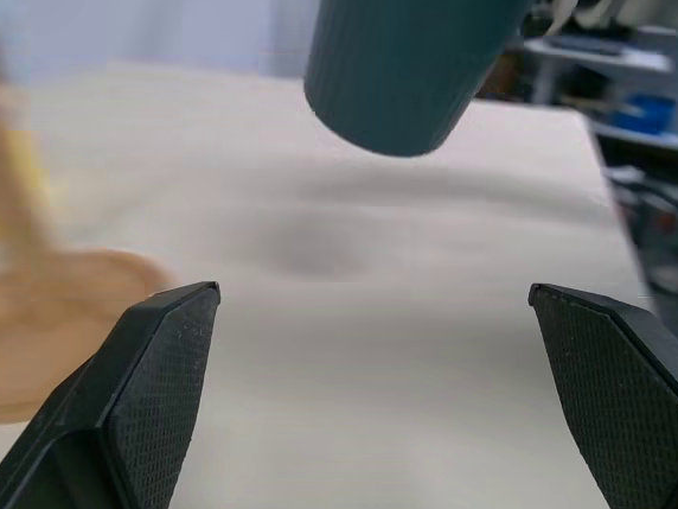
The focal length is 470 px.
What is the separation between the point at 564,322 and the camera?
0.087 m

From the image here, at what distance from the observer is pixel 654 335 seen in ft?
0.231

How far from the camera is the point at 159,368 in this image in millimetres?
69

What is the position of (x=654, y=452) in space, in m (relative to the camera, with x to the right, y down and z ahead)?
(0.044, 0.027, 0.063)

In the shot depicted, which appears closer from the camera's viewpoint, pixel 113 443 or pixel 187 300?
pixel 113 443

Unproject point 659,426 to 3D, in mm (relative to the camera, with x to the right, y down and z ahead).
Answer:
(44, 24, 63)

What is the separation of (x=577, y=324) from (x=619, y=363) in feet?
0.040

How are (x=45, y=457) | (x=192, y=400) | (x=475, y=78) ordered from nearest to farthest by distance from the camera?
(x=45, y=457) → (x=192, y=400) → (x=475, y=78)

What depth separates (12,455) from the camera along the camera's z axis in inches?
2.10

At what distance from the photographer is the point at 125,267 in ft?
0.966

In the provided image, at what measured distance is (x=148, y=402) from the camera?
0.066 m

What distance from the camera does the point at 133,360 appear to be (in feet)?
0.210

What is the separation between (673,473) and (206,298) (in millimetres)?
81

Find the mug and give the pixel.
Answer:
[413,61]

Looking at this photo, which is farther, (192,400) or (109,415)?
(192,400)

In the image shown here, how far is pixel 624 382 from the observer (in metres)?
0.071
